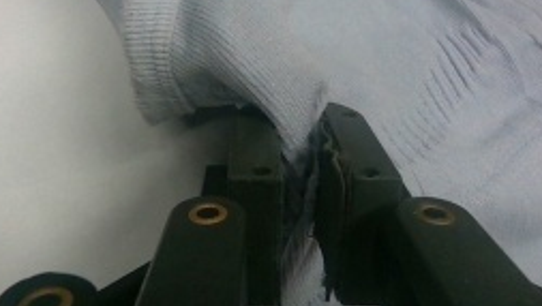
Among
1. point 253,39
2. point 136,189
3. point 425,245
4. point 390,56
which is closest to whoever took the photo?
point 425,245

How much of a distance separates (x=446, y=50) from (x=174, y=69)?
4.58 inches

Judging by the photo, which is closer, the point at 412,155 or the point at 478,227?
the point at 478,227

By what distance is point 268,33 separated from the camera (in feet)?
0.35

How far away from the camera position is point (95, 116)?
0.16 metres

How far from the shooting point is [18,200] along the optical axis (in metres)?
0.14

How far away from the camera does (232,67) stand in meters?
0.10

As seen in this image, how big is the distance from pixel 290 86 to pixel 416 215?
41 mm

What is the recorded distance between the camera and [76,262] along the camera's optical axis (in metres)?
0.13

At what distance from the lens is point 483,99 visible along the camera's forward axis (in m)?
0.18

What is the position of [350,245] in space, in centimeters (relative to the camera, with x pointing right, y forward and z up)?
(1.4, 8.2, -1.6)

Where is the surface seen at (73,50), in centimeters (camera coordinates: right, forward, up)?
(-7.5, 17.1, 3.9)

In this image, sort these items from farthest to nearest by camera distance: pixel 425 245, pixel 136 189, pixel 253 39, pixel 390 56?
pixel 390 56
pixel 136 189
pixel 253 39
pixel 425 245

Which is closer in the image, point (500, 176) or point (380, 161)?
point (380, 161)

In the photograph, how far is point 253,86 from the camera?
0.10 metres

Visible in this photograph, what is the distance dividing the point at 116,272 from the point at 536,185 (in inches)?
5.64

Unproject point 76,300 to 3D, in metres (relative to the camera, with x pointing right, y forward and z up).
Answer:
(-0.026, 0.061, -0.019)

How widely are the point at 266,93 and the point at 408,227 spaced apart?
0.04m

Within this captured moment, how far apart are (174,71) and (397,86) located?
0.293ft

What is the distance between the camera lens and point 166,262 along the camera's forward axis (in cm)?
6.3

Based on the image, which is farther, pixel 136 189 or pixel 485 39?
pixel 485 39

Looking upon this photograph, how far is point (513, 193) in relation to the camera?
0.527 feet
